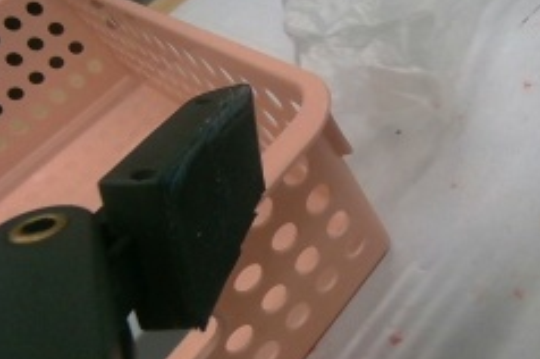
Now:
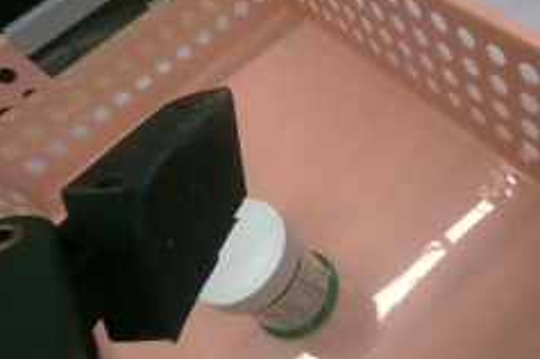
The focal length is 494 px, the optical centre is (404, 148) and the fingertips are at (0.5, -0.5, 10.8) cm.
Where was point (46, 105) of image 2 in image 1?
out of view
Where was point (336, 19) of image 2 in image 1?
[165, 85]
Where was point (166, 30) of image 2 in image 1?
out of view
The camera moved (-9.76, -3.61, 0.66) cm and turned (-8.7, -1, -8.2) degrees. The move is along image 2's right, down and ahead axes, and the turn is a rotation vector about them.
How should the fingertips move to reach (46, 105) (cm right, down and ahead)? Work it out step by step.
In image 1: out of view, so can't triangulate
Depth ≈ 26.8 cm
Right of the camera ≈ -19.7 cm
Down from the camera ≈ -2.4 cm
From the fingertips = (right, down, depth) - fingertips = (-19.7, -2.4, 26.8) - (0.5, -0.5, 10.8) = (-20.2, -1.9, 16.0) cm
Between the fingers? no
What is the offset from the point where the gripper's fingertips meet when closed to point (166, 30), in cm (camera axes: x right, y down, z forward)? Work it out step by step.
In image 1: out of view, so can't triangulate
Depth ≈ 28.9 cm
Right of the camera = (x - centre x) × depth / focal length = (166 - 404) × 28.9 / 494 = -13.9 cm
Down from the camera = (y - centre y) × depth / focal length = (30 - 148) × 28.9 / 494 = -6.9 cm
From the fingertips = (right, down, depth) - fingertips = (-13.9, -6.9, 28.9) - (0.5, -0.5, 10.8) = (-14.4, -6.4, 18.1) cm
Between the fingers? no
